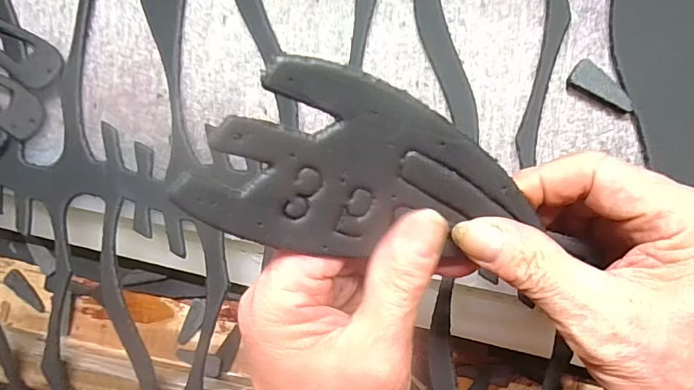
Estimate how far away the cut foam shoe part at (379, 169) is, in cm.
16.2
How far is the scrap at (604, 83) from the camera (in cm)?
27.5
